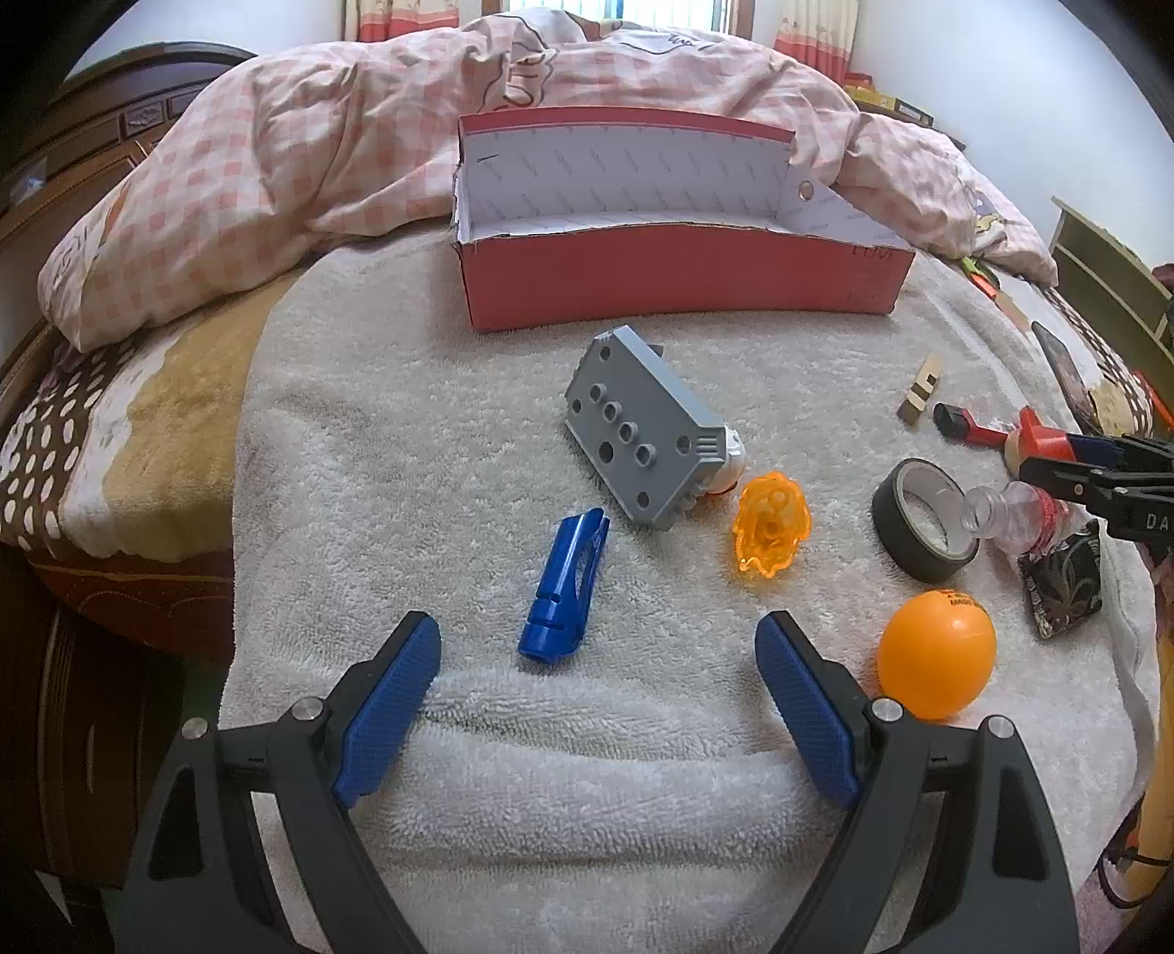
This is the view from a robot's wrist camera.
| farther one between the grey block and the red box | The red box |
| the blue clip @ (552, 634) est. width | 0.6 inches |
| measured depth of the orange ball | 3.5 inches |
| the blue clip @ (552, 634) camera range | 4.5 inches |
